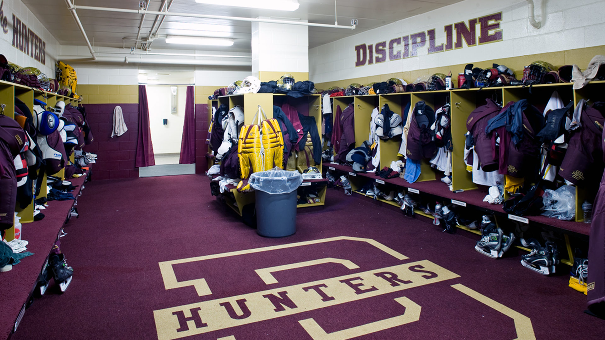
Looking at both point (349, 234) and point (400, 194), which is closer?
point (349, 234)

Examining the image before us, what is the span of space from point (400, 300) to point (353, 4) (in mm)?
4352

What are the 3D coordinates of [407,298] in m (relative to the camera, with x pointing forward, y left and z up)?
(3.11, -0.77, -0.95)

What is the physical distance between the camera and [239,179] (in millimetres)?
5711

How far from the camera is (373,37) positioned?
7.34 meters

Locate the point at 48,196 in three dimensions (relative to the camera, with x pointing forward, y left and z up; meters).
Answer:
(4.65, 2.80, -0.29)

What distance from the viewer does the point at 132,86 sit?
9.63 metres

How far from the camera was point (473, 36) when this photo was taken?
17.7 ft

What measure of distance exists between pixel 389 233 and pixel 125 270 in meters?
2.83

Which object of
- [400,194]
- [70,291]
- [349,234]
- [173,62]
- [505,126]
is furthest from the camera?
[173,62]

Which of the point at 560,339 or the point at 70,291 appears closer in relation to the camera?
the point at 560,339

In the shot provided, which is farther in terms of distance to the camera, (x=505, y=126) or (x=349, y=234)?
(x=349, y=234)

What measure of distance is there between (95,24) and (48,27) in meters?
0.98

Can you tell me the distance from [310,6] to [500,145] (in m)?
3.41

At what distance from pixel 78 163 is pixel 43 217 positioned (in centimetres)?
400

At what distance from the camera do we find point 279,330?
2654mm

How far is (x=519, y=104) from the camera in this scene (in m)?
3.98

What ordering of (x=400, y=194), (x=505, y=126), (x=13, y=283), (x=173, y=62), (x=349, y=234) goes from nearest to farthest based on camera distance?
(x=13, y=283), (x=505, y=126), (x=349, y=234), (x=400, y=194), (x=173, y=62)

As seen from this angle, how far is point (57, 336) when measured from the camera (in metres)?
2.57

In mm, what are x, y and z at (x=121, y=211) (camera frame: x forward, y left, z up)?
(6121, 2631, -598)

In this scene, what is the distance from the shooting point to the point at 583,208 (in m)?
3.52

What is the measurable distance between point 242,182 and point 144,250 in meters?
1.43

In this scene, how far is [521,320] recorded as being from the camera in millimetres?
2760
